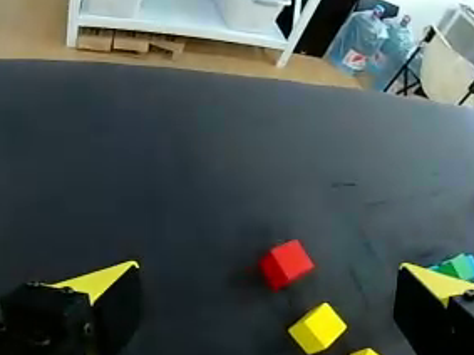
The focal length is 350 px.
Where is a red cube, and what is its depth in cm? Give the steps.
Location: (287, 262)
Edges: (265, 276), (305, 251)
Apparent size = √((305 − 265)² + (276 − 251)²) = 47 px
Physical size ≈ 4.0 cm
Distance from the camera = focal length × physical size / apparent size = 350 × 4.0 / 47 = 29.8 cm
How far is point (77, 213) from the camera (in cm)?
25.7
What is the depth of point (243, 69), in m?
1.75
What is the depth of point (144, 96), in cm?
37.7
